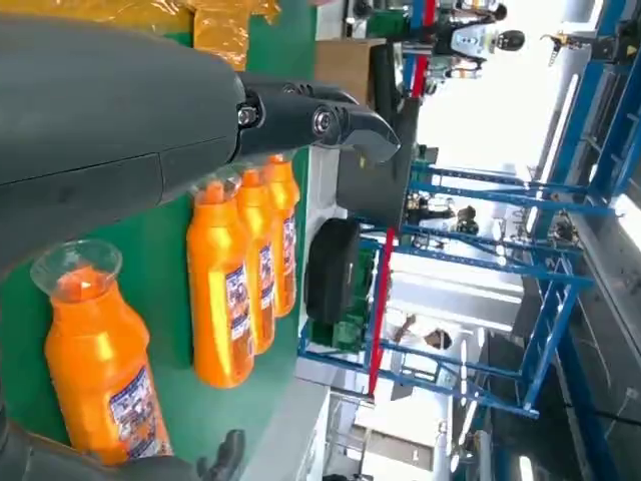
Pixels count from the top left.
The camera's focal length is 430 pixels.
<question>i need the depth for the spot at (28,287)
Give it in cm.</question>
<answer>Seen from the camera, the spot at (28,287) lies at a depth of 30 cm.</answer>
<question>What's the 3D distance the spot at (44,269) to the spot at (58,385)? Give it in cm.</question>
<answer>Taking depth into account, the spot at (44,269) and the spot at (58,385) are 10 cm apart.</answer>
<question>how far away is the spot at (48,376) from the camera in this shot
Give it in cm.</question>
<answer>Relative to the camera, the spot at (48,376) sits at a depth of 33 cm.</answer>
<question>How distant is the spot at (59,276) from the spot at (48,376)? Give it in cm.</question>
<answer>The Euclidean distance from the spot at (48,376) to the spot at (59,276) measures 10 cm.</answer>
